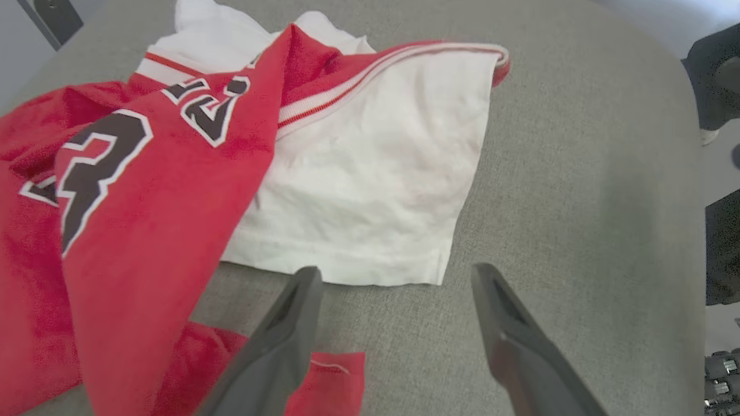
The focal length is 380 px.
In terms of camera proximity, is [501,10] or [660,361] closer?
[660,361]

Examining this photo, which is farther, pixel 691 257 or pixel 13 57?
pixel 13 57

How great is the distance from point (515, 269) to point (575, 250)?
5.0 cm

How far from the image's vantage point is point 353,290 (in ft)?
0.697

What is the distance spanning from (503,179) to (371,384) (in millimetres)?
165

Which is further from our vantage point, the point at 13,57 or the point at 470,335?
the point at 13,57

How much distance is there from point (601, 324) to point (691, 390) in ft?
0.223

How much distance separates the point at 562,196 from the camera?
0.264 meters

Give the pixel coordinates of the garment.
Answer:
(142,201)

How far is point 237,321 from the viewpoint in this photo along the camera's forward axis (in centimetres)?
19.8

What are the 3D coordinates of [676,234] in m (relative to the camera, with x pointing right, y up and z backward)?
(0.225, -0.019, -0.256)

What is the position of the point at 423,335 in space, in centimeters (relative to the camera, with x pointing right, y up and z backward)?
(2.9, -6.9, -20.4)

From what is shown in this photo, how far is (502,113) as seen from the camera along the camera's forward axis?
301mm

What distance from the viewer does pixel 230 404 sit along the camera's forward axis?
0.212ft

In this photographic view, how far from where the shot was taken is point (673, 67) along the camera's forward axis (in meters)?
0.342

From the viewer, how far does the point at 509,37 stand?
1.161 feet

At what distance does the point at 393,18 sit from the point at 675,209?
28.7 cm

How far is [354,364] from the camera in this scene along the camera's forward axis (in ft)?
0.583
